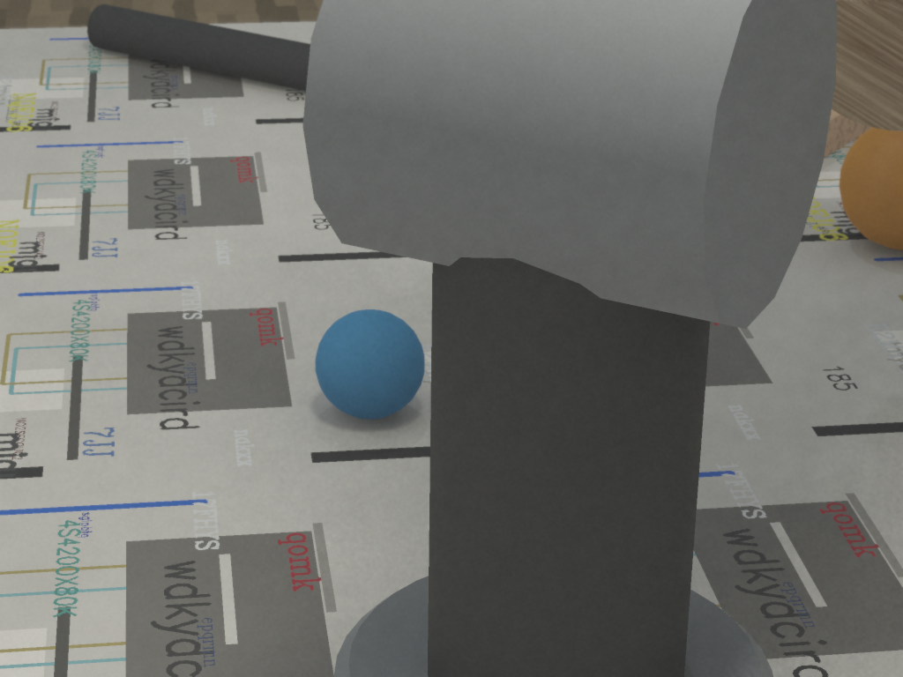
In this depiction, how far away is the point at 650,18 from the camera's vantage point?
44.0cm

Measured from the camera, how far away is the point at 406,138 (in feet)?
1.518

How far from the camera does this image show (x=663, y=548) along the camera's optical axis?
1.685 feet

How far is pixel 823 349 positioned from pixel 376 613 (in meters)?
0.305

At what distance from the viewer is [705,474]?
0.726 meters

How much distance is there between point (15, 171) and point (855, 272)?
0.396 meters

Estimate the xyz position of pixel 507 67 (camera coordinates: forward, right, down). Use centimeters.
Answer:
(44.9, 1.2, -5.8)

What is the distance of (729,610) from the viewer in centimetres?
64.6

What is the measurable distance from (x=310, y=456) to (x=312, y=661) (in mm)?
129

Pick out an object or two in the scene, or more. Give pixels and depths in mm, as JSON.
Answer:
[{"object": "ball", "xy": [369, 364], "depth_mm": 736}]

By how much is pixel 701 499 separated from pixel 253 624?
16.7cm

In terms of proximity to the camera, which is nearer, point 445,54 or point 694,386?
point 445,54

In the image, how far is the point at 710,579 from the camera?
662 mm

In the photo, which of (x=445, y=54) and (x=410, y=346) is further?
(x=410, y=346)

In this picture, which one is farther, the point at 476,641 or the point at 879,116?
the point at 879,116

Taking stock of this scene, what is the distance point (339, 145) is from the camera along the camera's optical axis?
0.472 m

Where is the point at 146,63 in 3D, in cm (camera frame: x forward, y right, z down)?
(114.7, -16.8, -15.1)

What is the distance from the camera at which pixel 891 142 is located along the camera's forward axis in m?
0.890
